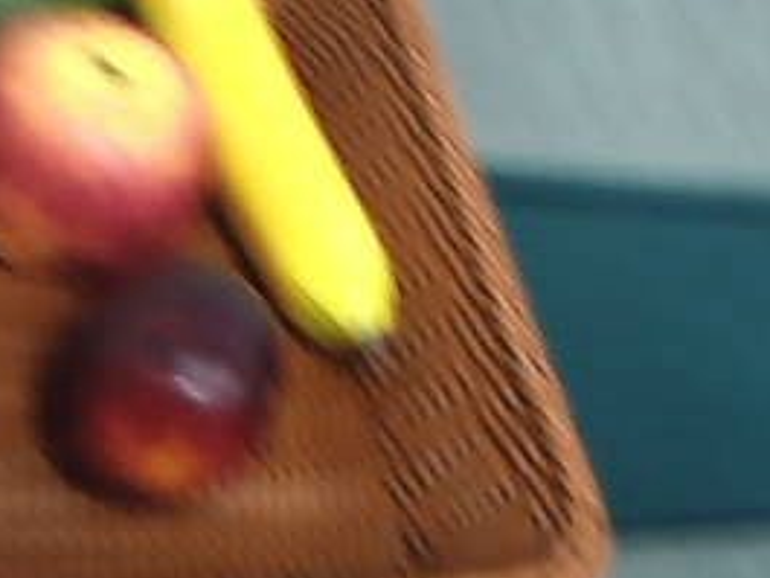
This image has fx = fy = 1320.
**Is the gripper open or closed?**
No gripper is visible in the photo, so it can't be told.

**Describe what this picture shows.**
A blurry close-up looks down into the corner of a brown woven basket holding some colourful fruit, with a grey and teal background beyond it.

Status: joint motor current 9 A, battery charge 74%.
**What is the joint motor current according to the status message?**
9 A

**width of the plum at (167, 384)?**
about 6.4cm

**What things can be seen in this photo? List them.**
There is a long yellow item that looks like a banana, a round red-and-yellow fruit, a dark purple-red round fruit, and a brown woven basket on a grey and teal surface.

